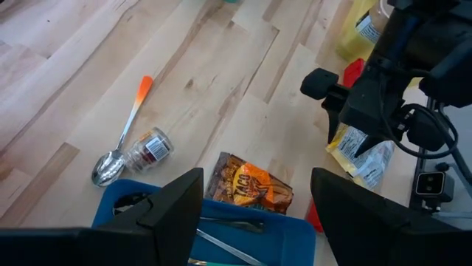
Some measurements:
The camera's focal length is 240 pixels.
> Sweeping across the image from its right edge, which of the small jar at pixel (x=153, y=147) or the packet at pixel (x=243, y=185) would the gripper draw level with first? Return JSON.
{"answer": "the packet"}
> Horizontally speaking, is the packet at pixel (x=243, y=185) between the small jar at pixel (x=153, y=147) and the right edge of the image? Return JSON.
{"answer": "yes"}
